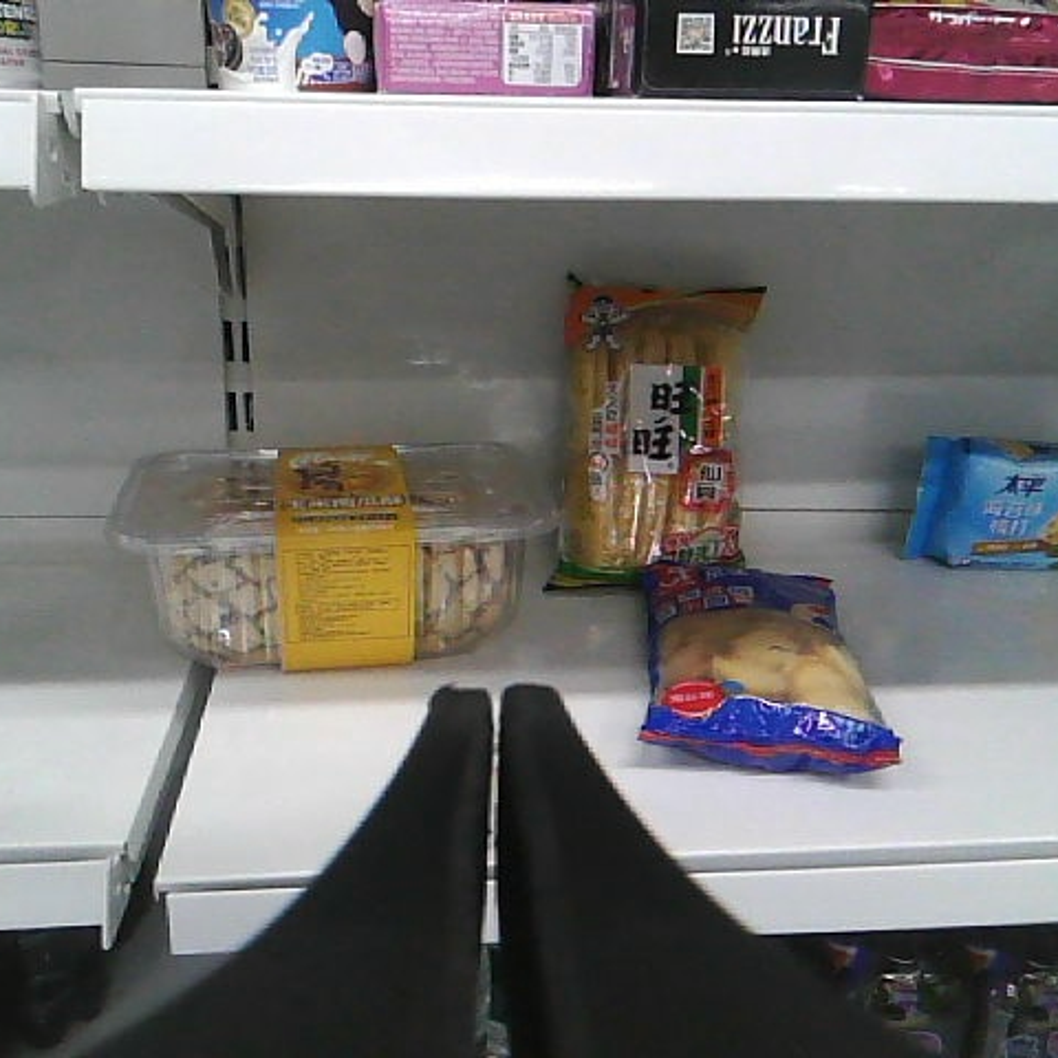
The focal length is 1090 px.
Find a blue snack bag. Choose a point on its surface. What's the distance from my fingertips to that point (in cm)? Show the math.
Where the fingertips would meet: pixel (494, 768), depth ≈ 12.0 cm
Blue snack bag: pixel (754, 677), depth ≈ 54.0 cm
Forward = object depth − fingertip depth = 54.0 − 12.0 = 42.0 cm
Right of the fingertips ≈ 12.8 cm
Down from the fingertips ≈ 5.9 cm
Distance = √(forward² + right² + down²) = √(42.0² + 12.8² + 5.9²) = 44.3 cm
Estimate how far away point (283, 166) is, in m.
0.345
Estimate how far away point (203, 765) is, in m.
0.523
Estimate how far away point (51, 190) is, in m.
0.360
